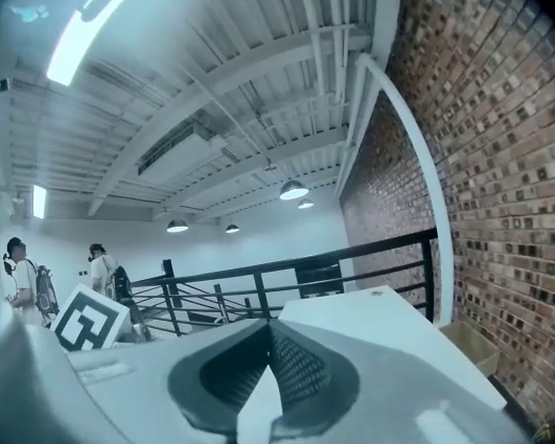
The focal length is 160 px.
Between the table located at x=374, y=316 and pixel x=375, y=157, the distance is 7.1 ft.
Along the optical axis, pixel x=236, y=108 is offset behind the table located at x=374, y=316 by 4.7 ft.
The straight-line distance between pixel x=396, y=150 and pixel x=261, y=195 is 13.8 ft.
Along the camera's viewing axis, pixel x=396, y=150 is 4.6 ft out.
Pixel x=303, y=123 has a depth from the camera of 8.5 ft.
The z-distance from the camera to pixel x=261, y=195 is 17.1 ft.
